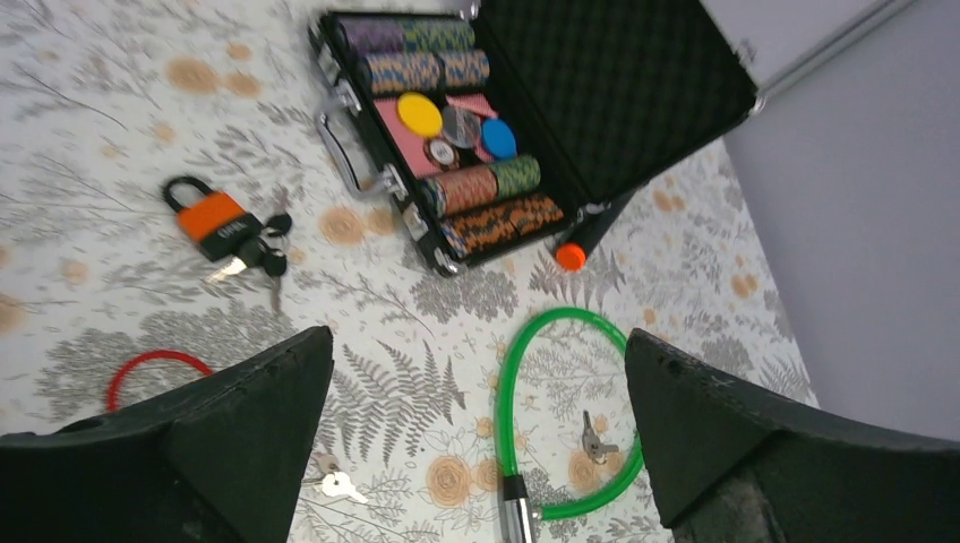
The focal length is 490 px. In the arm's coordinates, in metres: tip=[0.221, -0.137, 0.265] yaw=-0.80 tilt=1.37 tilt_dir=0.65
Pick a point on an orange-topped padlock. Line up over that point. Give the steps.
Orange-topped padlock: at (217, 223)
Spot straight below the gripper: (297, 441)
Offset right in the image ≈ -0.086 m
Offset up in the image ≈ 0.147 m
Image right, in the arm's axes = (cos(yaw), sin(yaw)) = (cos(-0.80), sin(-0.80)) = (0.697, -0.717)
Image up, in the arm's axes = (-sin(yaw), cos(yaw)) = (0.717, 0.697)
Move = offset right · image right + offset up · image up = -0.086 · (0.697, -0.717) + 0.147 · (0.717, 0.697) = (0.045, 0.164) m
Target = tip + move = (0.221, -0.137) + (0.045, 0.164) = (0.266, 0.027) m
Distance to move = √(0.045² + 0.164²) = 0.170 m
Lined up to begin with (within 0.02 m)? 0.170 ≥ 0.02, so no
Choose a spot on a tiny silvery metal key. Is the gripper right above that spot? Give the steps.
Tiny silvery metal key: at (594, 447)
Spot straight below the gripper: (297, 441)
Offset right in the image ≈ 0.283 m
Offset up in the image ≈ 0.014 m
Image right, in the arm's axes = (cos(yaw), sin(yaw)) = (cos(-0.80), sin(-0.80)) = (0.697, -0.717)
Image up, in the arm's axes = (-sin(yaw), cos(yaw)) = (0.717, 0.697)
Move = offset right · image right + offset up · image up = 0.283 · (0.697, -0.717) + 0.014 · (0.717, 0.697) = (0.207, -0.193) m
Target = tip + move = (0.221, -0.137) + (0.207, -0.193) = (0.428, -0.330) m
Distance to move = √(0.207² + (-0.193)²) = 0.283 m
Lined up (within 0.02 m)? 0.283 ≥ 0.02, so no
